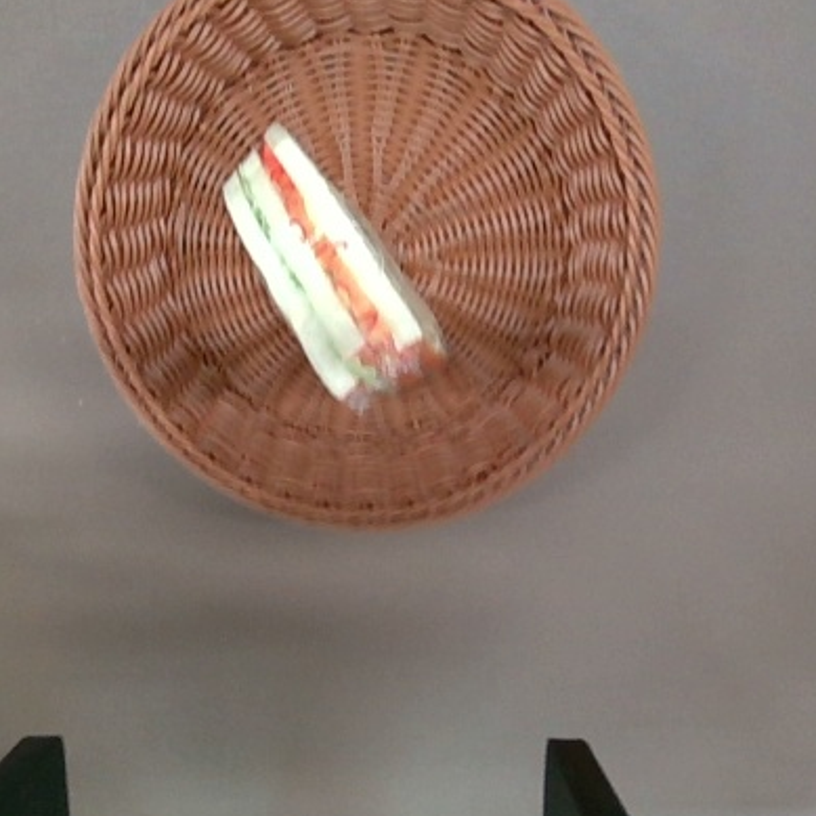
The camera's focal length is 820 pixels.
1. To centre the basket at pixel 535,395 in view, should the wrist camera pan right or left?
right
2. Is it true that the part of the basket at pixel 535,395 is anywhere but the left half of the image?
yes
